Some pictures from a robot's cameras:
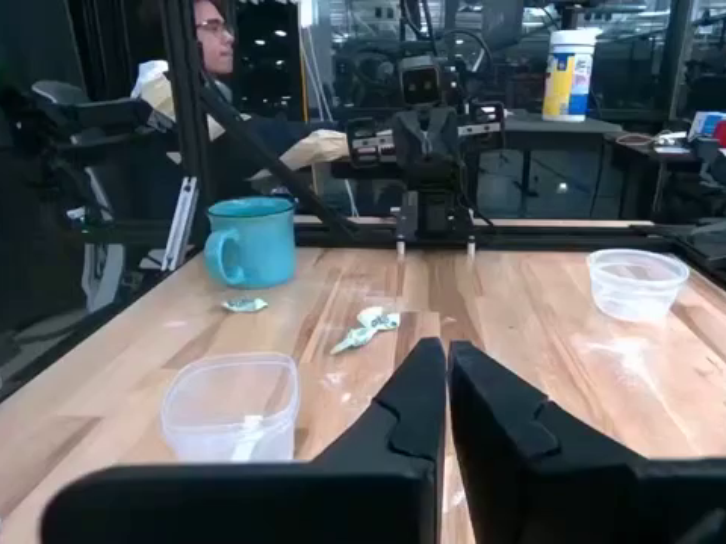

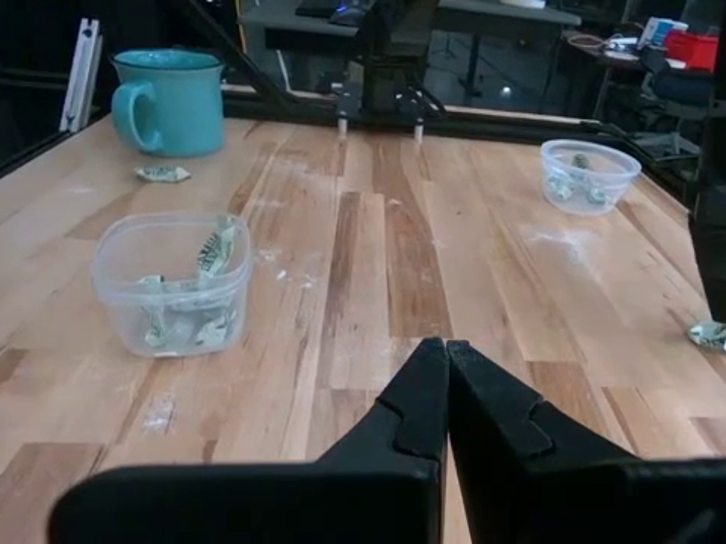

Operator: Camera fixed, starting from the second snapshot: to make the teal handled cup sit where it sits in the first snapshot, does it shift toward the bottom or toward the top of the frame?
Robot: toward the bottom
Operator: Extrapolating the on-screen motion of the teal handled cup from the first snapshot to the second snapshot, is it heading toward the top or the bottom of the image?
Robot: the top
